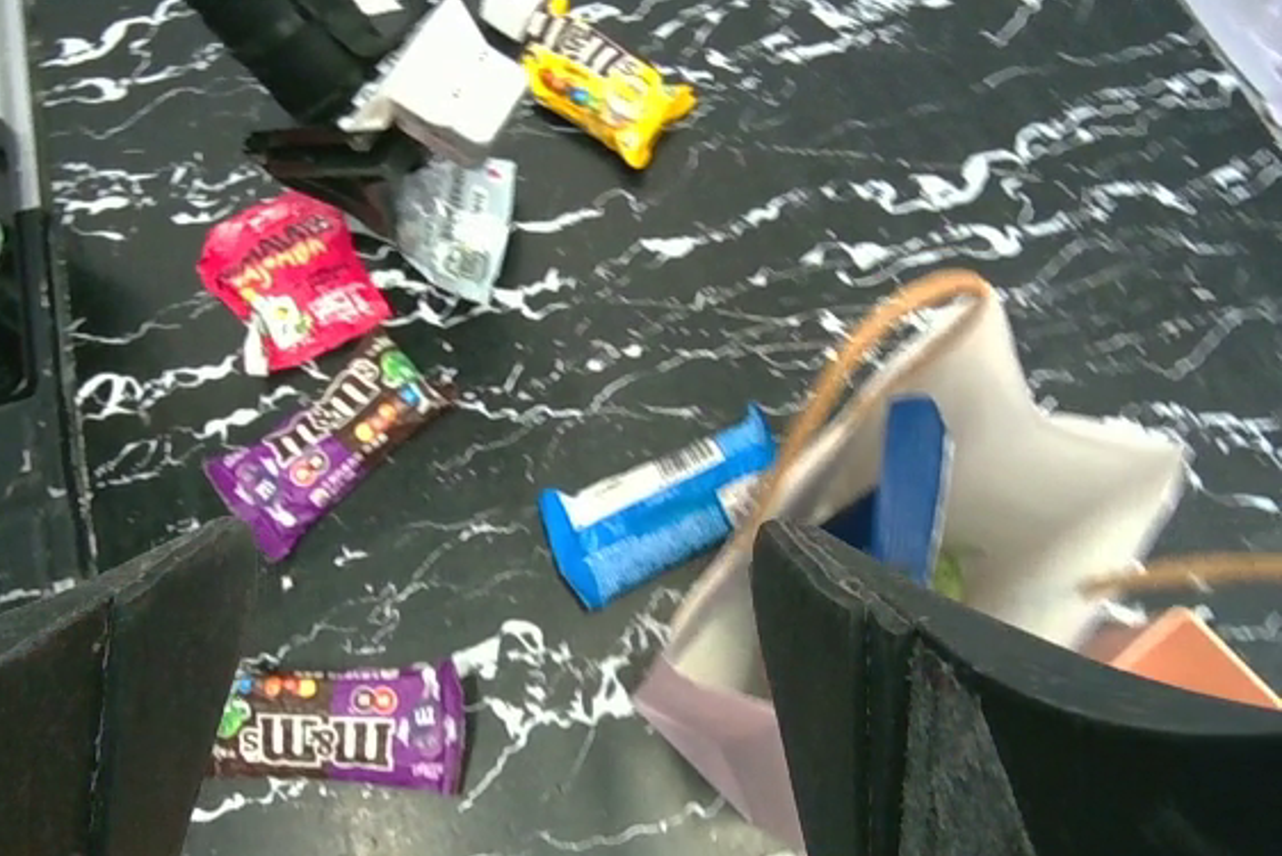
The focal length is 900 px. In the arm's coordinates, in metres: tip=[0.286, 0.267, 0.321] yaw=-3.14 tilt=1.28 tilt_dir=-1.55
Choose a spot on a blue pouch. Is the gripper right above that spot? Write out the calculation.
Blue pouch: at (915, 475)
Where the gripper would land: (565, 711)
Error right in the picture ≈ 0.116 m
Error up in the picture ≈ 0.051 m
Picture right, in the arm's axes = (cos(yaw), sin(yaw)) = (cos(-3.14), sin(-3.14)) = (-1.000, -0.002)
Picture up, in the arm's axes = (-sin(yaw), cos(yaw)) = (0.002, -1.000)
Move = error right · picture right + error up · picture up = 0.116 · (-1.000, -0.002) + 0.051 · (0.002, -1.000) = (-0.116, -0.051) m
Target = tip + move = (0.286, 0.267) + (-0.116, -0.051) = (0.170, 0.216) m
Distance to move = √((-0.116)² + (-0.051)²) = 0.127 m
Lined up (within 0.02 m)? 0.127 ≥ 0.02, so no
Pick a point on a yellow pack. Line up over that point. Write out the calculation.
Yellow pack: at (603, 94)
Where the gripper would land: (565, 711)
Error right in the picture ≈ 0.029 m
Error up in the picture ≈ 0.337 m
Picture right, in the arm's axes = (cos(yaw), sin(yaw)) = (cos(-3.14), sin(-3.14)) = (-1.000, -0.002)
Picture up, in the arm's axes = (-sin(yaw), cos(yaw)) = (0.002, -1.000)
Move = error right · picture right + error up · picture up = 0.029 · (-1.000, -0.002) + 0.337 · (0.002, -1.000) = (-0.028, -0.337) m
Target = tip + move = (0.286, 0.267) + (-0.028, -0.337) = (0.258, -0.070) m
Distance to move = √((-0.028)² + (-0.337)²) = 0.338 m
Lined up already (within 0.02 m)? 0.338 ≥ 0.02, so no
